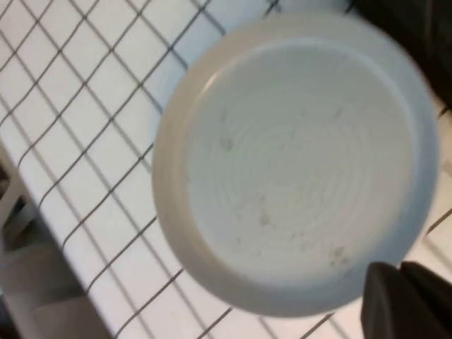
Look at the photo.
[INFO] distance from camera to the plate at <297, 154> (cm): 32
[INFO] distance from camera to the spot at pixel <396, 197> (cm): 30
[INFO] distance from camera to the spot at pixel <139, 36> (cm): 39
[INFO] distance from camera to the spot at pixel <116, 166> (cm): 40
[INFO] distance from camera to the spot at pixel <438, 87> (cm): 29
